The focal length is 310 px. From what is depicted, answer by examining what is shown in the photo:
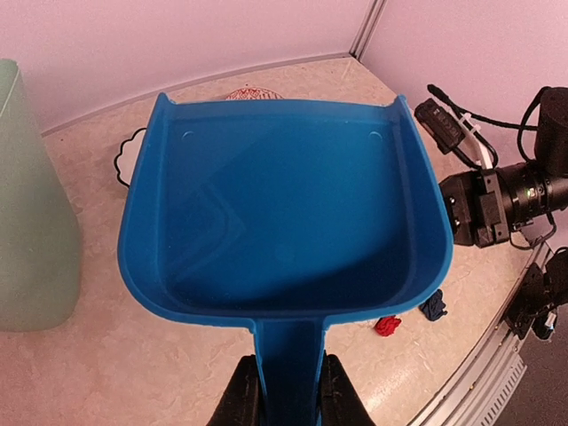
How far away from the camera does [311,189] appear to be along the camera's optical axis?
128 mm

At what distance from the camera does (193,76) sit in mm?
615

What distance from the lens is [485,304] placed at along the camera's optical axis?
466mm

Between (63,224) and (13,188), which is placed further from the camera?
(63,224)

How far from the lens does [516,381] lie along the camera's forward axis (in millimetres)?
391

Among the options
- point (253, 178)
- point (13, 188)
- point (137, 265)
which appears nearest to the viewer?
point (137, 265)

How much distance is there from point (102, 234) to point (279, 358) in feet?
1.326

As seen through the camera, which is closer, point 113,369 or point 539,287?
point 113,369

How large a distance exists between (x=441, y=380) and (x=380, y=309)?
1.379 ft

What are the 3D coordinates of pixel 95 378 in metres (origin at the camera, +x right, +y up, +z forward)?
(-0.227, -0.198, 0.292)

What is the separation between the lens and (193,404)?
308 mm

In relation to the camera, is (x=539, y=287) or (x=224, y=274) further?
(x=539, y=287)

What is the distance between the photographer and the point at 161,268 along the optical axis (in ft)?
0.370

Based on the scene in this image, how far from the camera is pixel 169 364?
32.7cm

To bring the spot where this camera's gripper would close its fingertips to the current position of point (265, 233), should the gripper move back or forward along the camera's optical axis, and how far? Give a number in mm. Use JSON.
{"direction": "forward", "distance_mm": 26}

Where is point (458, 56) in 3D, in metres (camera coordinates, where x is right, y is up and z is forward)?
(0.420, 0.381, 0.613)

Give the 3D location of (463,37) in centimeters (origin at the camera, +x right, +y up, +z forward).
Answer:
(42.4, 41.6, 57.7)

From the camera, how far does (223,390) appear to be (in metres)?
0.325

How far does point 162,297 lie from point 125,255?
19 mm

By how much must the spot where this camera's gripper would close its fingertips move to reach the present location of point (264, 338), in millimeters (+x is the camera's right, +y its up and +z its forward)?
(-7, 18, -16)

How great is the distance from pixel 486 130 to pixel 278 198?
29.47 inches

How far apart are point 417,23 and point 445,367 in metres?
0.781

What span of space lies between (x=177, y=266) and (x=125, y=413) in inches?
12.08

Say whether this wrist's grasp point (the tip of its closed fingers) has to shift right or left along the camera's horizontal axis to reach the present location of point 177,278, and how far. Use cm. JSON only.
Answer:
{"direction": "left", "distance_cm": 4.2}

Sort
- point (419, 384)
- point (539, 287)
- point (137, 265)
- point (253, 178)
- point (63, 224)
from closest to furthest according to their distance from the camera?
point (137, 265)
point (253, 178)
point (63, 224)
point (419, 384)
point (539, 287)

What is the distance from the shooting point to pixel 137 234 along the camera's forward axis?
104 mm

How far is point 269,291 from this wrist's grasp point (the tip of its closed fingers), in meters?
0.029
